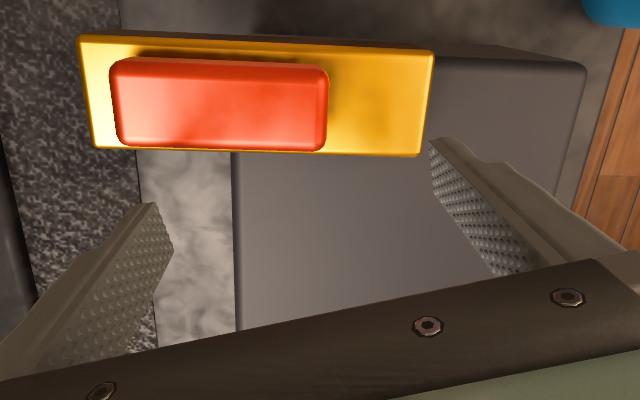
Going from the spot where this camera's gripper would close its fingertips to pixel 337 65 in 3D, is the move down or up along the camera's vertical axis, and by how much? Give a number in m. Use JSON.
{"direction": "up", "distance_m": 0.060}

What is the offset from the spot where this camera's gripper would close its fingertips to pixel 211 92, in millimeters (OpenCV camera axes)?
(-34, -43, -1)

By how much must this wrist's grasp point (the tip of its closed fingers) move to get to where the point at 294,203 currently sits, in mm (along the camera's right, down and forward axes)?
(-6, 3, 84)

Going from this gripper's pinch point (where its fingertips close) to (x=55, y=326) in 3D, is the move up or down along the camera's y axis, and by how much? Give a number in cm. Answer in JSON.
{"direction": "down", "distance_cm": 3.2}

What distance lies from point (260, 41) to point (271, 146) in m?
0.05

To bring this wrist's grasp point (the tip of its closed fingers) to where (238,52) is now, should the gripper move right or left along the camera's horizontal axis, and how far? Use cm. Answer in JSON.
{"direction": "left", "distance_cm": 2.6}

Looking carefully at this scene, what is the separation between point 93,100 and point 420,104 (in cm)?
15.0

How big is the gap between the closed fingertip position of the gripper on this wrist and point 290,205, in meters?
0.09

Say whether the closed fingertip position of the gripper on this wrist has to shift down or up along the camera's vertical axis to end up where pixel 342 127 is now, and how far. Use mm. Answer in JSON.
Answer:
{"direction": "up", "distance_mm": 34}

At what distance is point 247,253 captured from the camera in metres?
0.28

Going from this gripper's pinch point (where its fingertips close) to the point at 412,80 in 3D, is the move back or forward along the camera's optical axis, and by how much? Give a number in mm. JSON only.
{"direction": "forward", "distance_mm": 25}

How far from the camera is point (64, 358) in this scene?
10.8 centimetres

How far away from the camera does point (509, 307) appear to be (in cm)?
6.7

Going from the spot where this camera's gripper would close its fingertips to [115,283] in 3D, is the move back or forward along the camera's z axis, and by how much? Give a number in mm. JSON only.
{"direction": "back", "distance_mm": 46}

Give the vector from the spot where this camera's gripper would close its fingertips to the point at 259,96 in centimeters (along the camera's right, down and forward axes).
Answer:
(-1.5, -4.1, 0.1)

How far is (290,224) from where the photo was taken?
0.28m

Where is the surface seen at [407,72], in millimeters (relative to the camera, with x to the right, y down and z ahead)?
(40, -58, 208)

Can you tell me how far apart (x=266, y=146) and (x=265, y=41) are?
4.8 centimetres

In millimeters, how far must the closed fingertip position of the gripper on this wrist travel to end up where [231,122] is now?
42

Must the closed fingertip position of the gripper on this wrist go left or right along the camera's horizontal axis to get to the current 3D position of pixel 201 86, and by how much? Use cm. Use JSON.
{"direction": "left", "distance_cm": 3.8}
